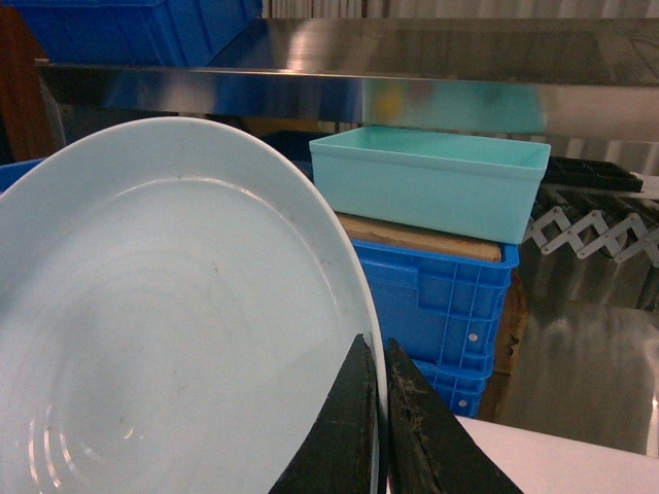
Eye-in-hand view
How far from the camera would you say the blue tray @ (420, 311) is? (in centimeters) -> 53.3cm
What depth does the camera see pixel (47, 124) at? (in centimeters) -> 104.3cm
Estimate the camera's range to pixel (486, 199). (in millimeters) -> 523mm
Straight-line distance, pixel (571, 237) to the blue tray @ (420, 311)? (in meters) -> 0.988m
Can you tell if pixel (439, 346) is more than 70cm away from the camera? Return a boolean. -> false
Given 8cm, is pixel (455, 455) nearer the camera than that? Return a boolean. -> true
